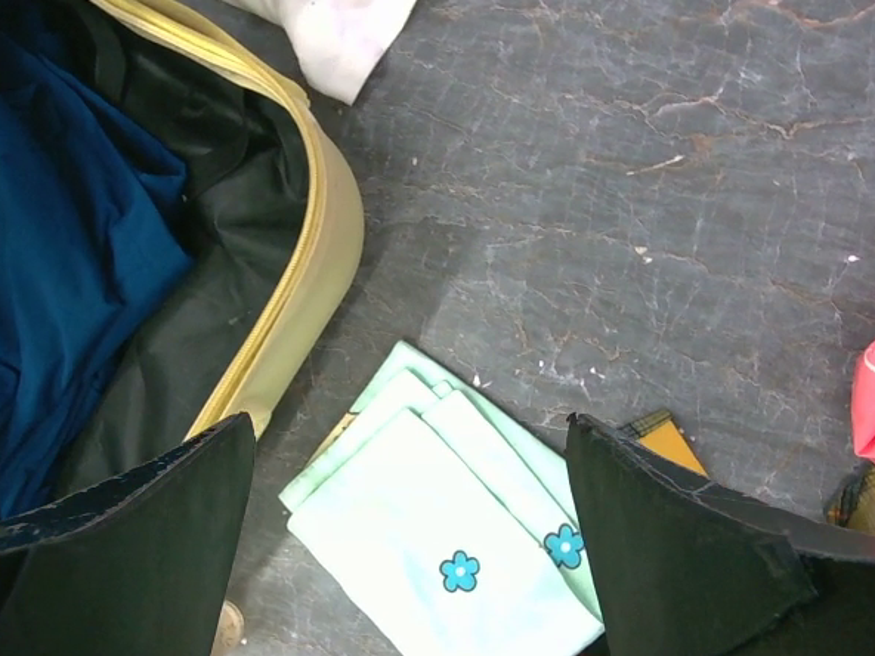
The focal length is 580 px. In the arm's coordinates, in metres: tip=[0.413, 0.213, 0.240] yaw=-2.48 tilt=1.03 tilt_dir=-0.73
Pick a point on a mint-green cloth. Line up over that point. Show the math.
Mint-green cloth: at (433, 501)
Where the gripper would land: (511, 423)
Gap right in the picture ≈ -0.049 m
Gap up in the picture ≈ -0.048 m
Picture right, in the arm's axes = (cos(yaw), sin(yaw)) = (cos(-2.48), sin(-2.48)) = (-0.789, -0.614)
Picture up, in the arm's axes = (-sin(yaw), cos(yaw)) = (0.614, -0.789)
Move = gap right * picture right + gap up * picture up = -0.049 * (-0.789, -0.614) + (-0.048) * (0.614, -0.789) = (0.009, 0.068) m
Goal = tip + move = (0.413, 0.213) + (0.009, 0.068) = (0.422, 0.281) m
Length of the move = sqrt(0.009^2 + 0.068^2) = 0.069 m
Lined up before moving (within 0.02 m)? 0.069 >= 0.02, so no
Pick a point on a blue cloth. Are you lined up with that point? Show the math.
Blue cloth: at (62, 192)
Where the gripper would land: (511, 423)
Gap right in the picture ≈ -0.274 m
Gap up in the picture ≈ 0.148 m
Picture right, in the arm's axes = (cos(yaw), sin(yaw)) = (cos(-2.48), sin(-2.48)) = (-0.789, -0.614)
Picture up, in the arm's axes = (-sin(yaw), cos(yaw)) = (0.614, -0.789)
Move = gap right * picture right + gap up * picture up = -0.274 * (-0.789, -0.614) + 0.148 * (0.614, -0.789) = (0.307, 0.051) m
Goal = tip + move = (0.413, 0.213) + (0.307, 0.051) = (0.720, 0.264) m
Length of the move = sqrt(0.307^2 + 0.051^2) = 0.311 m
Lined up (within 0.02 m)? 0.311 >= 0.02, so no
